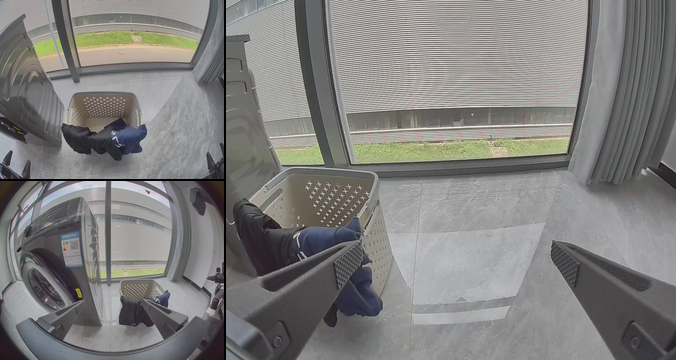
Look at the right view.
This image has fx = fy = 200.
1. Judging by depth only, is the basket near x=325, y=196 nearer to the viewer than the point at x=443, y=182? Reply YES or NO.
YES
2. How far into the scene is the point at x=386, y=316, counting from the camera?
Approx. 56.3 cm
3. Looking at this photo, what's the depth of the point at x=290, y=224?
Approx. 60.0 cm
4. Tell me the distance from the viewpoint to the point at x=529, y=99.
Approx. 104.0 cm
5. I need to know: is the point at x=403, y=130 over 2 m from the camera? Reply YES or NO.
NO
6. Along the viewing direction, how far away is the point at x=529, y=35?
Approx. 82.9 cm
